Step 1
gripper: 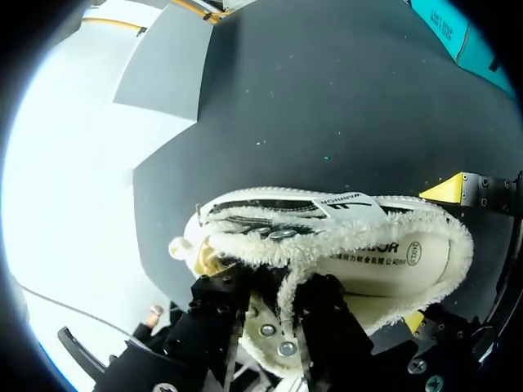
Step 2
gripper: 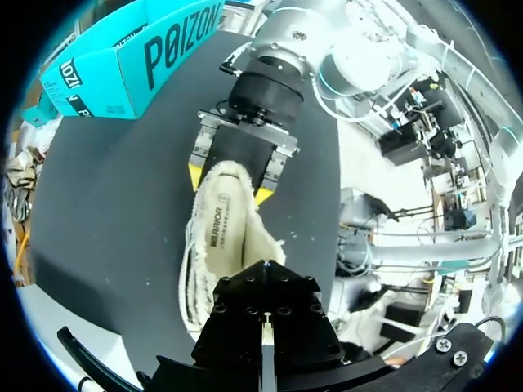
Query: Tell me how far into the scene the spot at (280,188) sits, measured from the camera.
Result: Around 28.9 cm.
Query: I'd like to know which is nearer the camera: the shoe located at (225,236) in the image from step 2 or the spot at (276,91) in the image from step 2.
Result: The spot at (276,91) in the image from step 2 is the nearer one.
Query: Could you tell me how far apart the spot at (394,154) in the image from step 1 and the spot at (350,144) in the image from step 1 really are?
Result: Best guess: 3.9 cm.
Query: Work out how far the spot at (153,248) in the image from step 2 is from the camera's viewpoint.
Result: The depth is 19.4 cm.
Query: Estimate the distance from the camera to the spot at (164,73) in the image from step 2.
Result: Depth: 20.7 cm.
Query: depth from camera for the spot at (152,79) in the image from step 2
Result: 18.4 cm.
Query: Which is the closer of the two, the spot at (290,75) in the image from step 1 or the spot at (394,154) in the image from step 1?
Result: The spot at (394,154) in the image from step 1 is closer.
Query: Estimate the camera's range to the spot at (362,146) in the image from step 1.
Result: It's roughly 12.3 cm from the lens.
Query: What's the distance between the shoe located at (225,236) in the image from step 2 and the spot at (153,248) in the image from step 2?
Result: Estimated: 10.8 cm.
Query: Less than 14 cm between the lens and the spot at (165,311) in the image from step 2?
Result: nope
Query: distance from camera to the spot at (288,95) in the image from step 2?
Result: About 14.1 cm from the camera.
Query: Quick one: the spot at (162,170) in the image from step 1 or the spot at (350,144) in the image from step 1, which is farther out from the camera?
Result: the spot at (162,170) in the image from step 1
